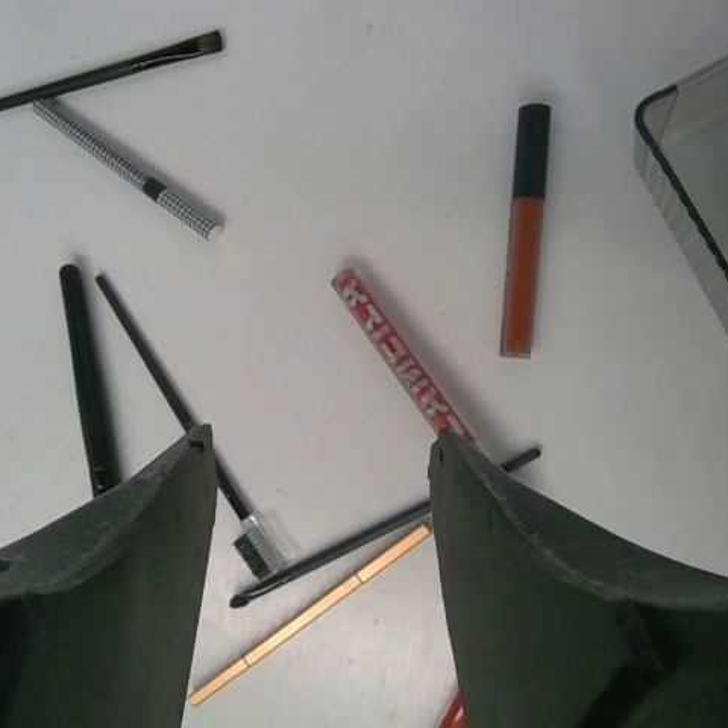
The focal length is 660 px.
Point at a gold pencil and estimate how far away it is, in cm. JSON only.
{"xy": [311, 615], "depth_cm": 30.3}
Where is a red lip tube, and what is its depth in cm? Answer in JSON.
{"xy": [525, 228], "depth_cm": 26.6}
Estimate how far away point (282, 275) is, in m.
0.31
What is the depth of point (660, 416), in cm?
26.0
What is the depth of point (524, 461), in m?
0.28
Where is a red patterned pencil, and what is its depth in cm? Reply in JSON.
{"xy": [402, 355], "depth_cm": 27.9}
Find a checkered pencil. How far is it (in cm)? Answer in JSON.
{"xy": [129, 170], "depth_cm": 32.5}
